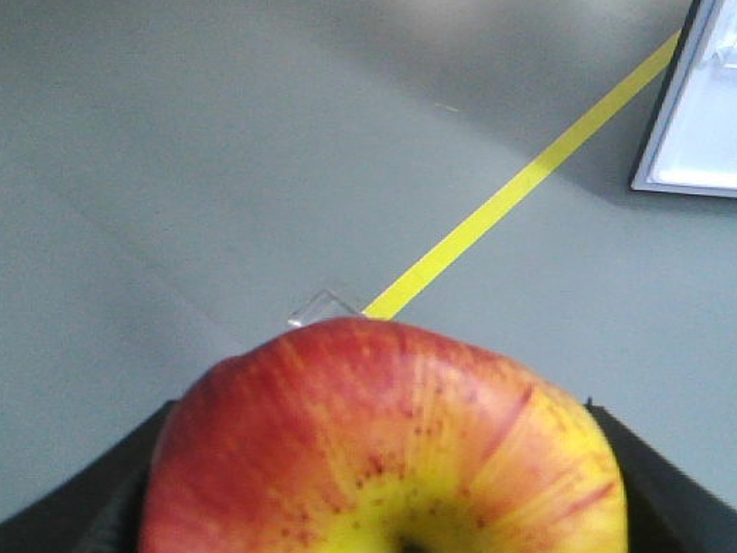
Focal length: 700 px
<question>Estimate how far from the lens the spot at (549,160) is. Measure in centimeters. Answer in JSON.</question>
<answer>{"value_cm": 165.4}</answer>
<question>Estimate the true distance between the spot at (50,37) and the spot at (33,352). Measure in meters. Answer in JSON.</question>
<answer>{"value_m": 1.116}</answer>
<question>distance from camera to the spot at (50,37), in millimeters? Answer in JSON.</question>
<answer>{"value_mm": 2053}</answer>
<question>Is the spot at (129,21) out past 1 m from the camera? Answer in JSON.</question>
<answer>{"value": true}</answer>
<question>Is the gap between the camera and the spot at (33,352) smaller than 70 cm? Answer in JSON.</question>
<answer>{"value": false}</answer>
